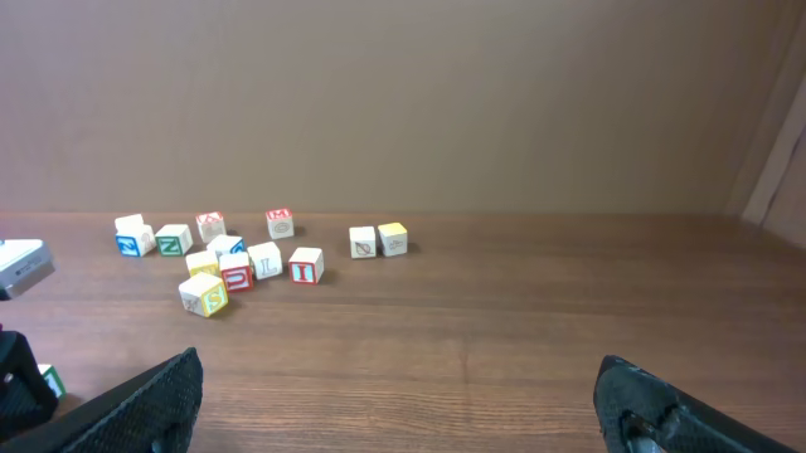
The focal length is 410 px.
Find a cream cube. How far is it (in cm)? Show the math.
Position in the image: (265, 252)
Opposite edges: (262, 245), (270, 276)
Span in pixels = √((270 − 262)² + (276 − 245)²) = 32 px
True span ≈ 3.7 cm
Distance = focal length × true span ÷ span in pixels = 410 × 3.7 ÷ 32 = 47.4 cm
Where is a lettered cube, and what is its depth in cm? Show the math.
Position in the image: (203, 291)
Opposite edges: (183, 305), (223, 284)
Span in pixels = √((223 − 183)² + (305 − 284)²) = 45 px
True span ≈ 4.4 cm
Distance = focal length × true span ÷ span in pixels = 410 × 4.4 ÷ 45 = 40.1 cm
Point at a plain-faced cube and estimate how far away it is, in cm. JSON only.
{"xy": [208, 220], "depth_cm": 54.0}
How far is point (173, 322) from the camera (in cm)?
39.4
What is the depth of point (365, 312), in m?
0.41
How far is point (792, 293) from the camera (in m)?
0.45
